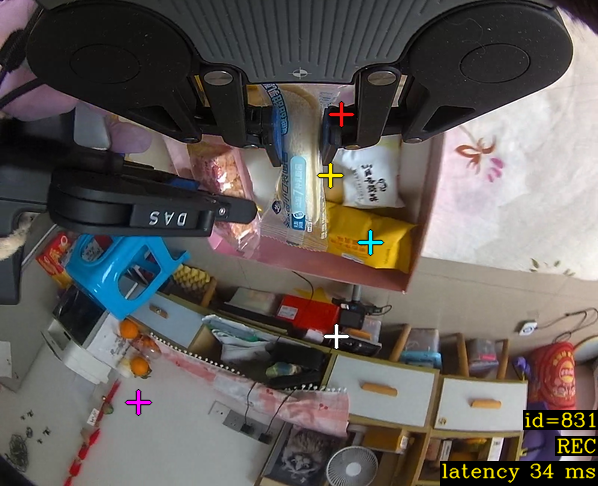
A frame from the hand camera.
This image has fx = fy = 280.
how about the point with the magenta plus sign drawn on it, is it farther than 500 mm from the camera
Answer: yes
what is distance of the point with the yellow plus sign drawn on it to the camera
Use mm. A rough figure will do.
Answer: 244 mm
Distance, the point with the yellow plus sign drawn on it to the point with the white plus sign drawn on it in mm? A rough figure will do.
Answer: 853 mm
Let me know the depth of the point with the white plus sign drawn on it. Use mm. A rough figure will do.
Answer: 962 mm
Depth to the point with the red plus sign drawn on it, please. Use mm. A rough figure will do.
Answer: 99 mm
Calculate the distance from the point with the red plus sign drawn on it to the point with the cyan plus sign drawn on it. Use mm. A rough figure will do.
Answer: 170 mm
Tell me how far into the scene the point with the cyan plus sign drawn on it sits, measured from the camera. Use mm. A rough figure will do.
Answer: 252 mm
